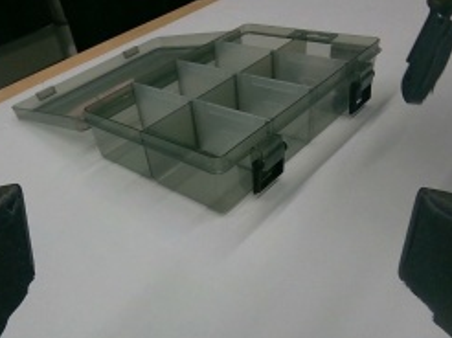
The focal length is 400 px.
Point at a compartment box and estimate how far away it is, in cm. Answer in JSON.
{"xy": [204, 107], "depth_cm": 26.0}
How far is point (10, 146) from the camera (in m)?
0.35
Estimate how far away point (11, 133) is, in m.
0.37
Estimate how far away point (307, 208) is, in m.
0.23
